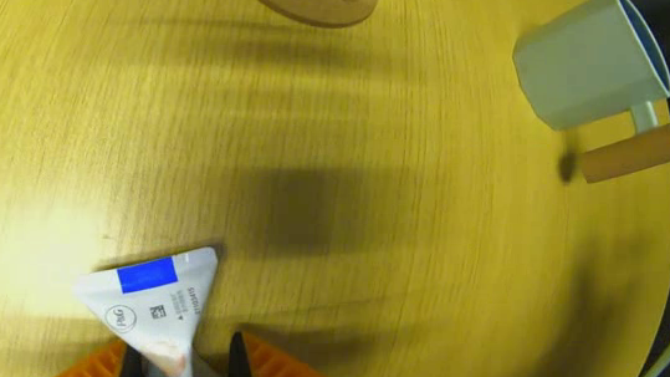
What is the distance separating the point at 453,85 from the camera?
23.1 cm

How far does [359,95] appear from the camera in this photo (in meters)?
0.195

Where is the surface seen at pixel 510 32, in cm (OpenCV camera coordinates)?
(15.6, -13.5, 28.3)

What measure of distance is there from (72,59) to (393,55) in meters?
0.165

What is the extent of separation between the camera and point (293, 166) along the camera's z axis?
0.172 meters

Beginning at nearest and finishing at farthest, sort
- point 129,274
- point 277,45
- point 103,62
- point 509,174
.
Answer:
point 129,274
point 103,62
point 277,45
point 509,174

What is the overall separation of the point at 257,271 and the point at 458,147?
0.138 m

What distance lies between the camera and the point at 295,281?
165mm

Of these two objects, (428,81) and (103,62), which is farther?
(428,81)

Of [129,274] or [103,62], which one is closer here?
[129,274]

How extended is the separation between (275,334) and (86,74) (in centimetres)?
14.9

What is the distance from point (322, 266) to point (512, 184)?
14.8 centimetres

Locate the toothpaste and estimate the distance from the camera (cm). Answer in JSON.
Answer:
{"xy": [164, 311], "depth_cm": 12.0}

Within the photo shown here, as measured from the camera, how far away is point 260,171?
0.540ft

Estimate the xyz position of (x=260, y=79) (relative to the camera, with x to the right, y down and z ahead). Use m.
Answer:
(-0.031, -0.056, 0.171)

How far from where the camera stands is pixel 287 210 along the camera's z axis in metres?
0.168

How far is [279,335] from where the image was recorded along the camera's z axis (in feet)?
0.522

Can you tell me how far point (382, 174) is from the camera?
0.194m
